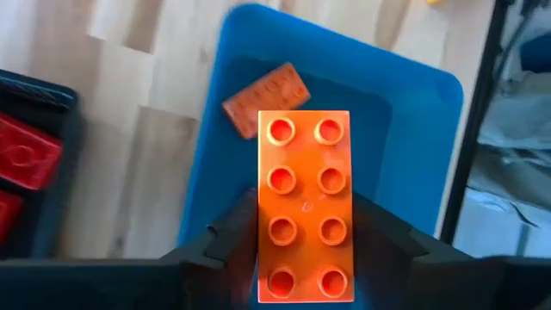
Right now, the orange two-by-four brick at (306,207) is 1.9 centimeters from the gripper tips.
